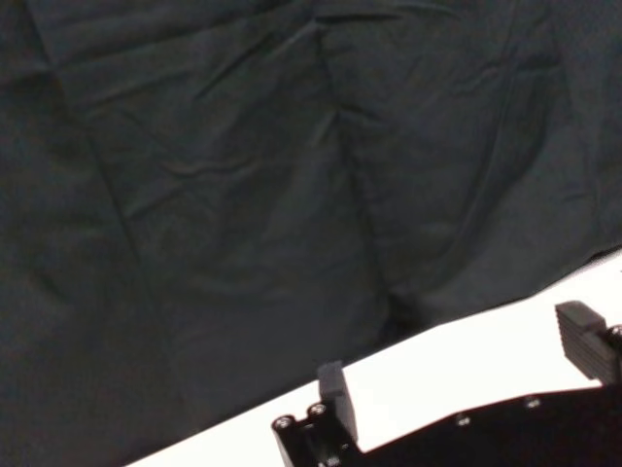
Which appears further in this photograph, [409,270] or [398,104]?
[409,270]

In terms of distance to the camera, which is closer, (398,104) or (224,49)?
(224,49)

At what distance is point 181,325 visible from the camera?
0.40 meters

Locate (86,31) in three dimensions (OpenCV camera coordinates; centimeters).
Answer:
(-13.1, -12.1, 33.5)

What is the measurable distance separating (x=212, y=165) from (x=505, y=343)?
239mm

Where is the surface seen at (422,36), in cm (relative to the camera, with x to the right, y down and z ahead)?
(7.4, -14.7, 41.6)

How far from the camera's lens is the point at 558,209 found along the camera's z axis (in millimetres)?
471

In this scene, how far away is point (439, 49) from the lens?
421mm

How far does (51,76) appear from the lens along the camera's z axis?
0.33 metres

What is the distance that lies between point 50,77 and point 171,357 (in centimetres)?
19.4

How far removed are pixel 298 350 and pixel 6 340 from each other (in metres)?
0.20

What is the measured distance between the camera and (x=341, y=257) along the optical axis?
44.6 centimetres

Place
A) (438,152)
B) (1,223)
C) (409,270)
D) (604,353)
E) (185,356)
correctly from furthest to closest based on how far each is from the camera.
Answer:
1. (409,270)
2. (438,152)
3. (185,356)
4. (1,223)
5. (604,353)

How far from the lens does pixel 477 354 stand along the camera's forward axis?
416mm

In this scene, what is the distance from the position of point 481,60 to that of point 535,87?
0.05m

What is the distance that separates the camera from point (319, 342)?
0.45m

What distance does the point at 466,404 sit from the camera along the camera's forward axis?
1.189 ft

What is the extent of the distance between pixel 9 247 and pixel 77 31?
13.2 centimetres

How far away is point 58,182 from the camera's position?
0.35 metres

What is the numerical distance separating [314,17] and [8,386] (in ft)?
1.02

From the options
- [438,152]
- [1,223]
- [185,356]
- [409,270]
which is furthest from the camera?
[409,270]

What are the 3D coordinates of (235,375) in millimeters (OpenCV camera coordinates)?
(-60, 96, 428)

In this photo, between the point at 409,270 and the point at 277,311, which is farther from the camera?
the point at 409,270
